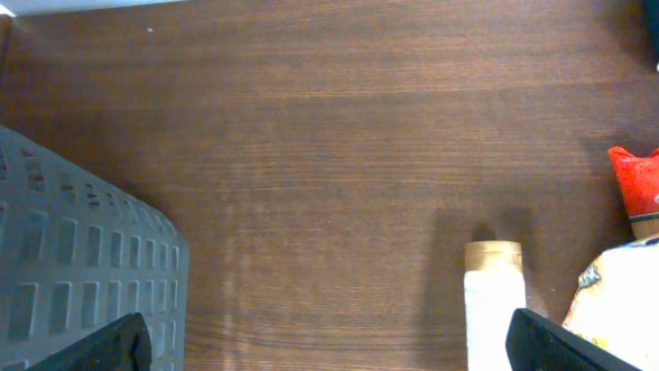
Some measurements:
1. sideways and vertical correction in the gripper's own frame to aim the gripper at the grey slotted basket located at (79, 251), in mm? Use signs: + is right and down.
-151, 50
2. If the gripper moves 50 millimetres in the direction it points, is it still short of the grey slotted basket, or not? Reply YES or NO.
YES
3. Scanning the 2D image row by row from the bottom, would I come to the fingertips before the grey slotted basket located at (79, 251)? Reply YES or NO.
YES
